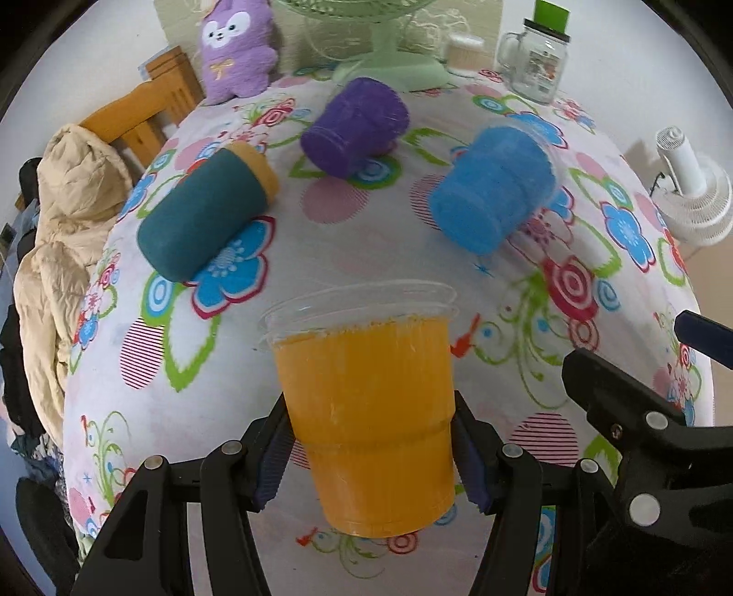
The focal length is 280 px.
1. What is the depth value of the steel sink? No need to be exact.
no steel sink visible
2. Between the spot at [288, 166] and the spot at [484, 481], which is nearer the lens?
the spot at [484, 481]
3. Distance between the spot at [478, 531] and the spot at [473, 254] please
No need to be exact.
approximately 174 mm
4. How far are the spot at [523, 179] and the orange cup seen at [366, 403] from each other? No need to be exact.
approximately 151 mm
